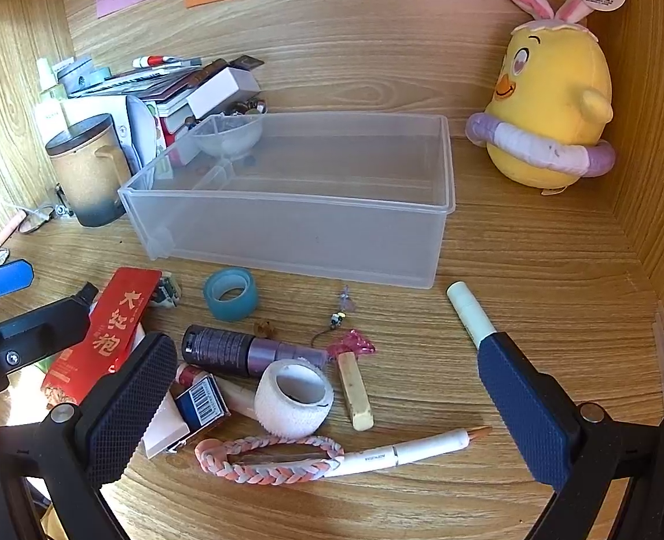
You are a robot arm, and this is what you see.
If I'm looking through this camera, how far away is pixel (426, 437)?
7 in or so.

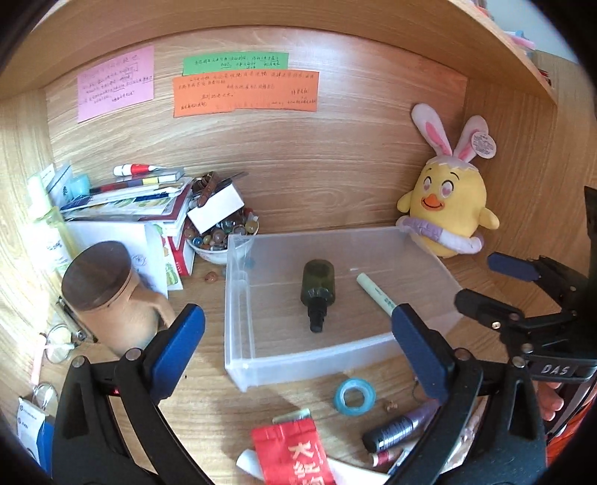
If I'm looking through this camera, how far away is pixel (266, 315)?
11 in or so.

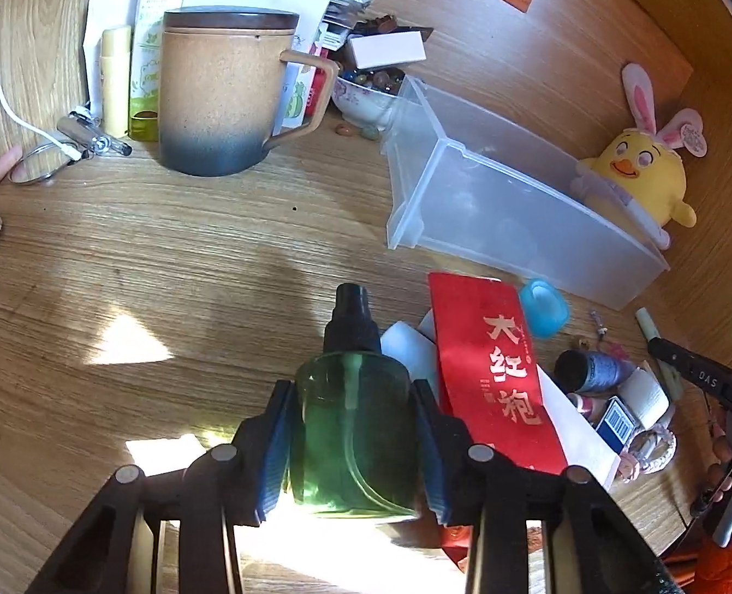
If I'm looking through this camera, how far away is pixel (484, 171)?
6 in or so.

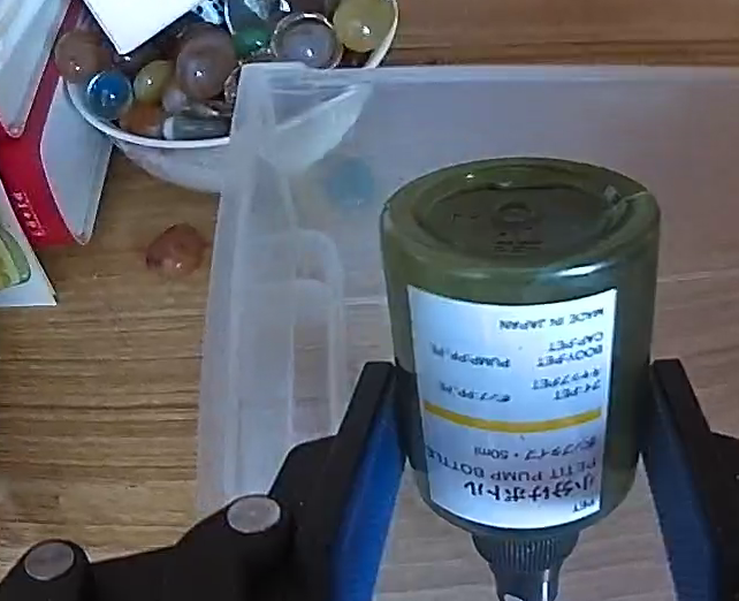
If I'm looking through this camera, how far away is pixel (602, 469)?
4 in or so.

